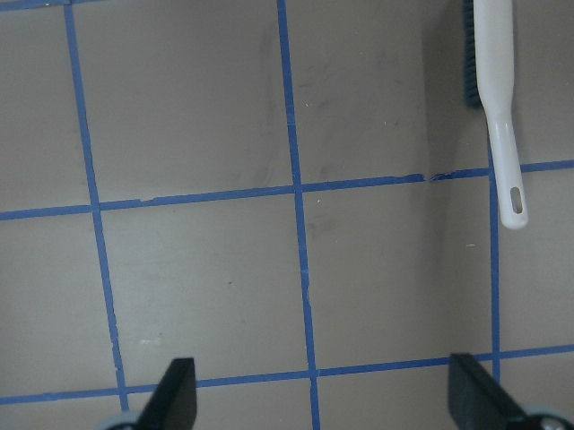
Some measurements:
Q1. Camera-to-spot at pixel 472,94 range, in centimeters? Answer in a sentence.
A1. The spot at pixel 472,94 appears at a camera distance of 48.9 centimetres.

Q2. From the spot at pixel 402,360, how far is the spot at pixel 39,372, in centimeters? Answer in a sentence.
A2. The distance separating the spot at pixel 402,360 and the spot at pixel 39,372 is roughly 46.6 centimetres.

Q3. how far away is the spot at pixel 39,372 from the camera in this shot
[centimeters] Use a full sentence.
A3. The distance between the camera and the spot at pixel 39,372 comes out to 52.7 centimetres.

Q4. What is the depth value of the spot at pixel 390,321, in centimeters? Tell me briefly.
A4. The spot at pixel 390,321 sits 52.7 centimetres from the camera.

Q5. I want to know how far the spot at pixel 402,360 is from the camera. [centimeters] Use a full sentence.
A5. The distance between the camera and the spot at pixel 402,360 comes out to 53.4 centimetres.

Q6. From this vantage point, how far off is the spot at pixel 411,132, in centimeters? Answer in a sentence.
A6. From the lens, the spot at pixel 411,132 is about 49.7 centimetres away.

